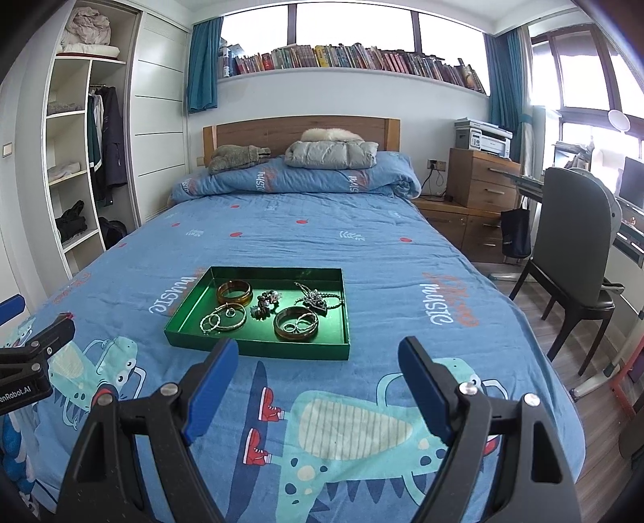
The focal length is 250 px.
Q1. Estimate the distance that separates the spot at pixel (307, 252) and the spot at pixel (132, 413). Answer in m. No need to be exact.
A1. 0.64m

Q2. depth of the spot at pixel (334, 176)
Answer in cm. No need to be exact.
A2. 135cm

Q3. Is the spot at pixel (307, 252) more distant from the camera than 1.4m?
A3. Nope

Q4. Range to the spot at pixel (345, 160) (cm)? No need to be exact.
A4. 131cm

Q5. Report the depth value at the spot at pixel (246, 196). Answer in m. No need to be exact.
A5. 1.34m

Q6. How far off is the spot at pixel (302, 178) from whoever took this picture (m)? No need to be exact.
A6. 1.35m

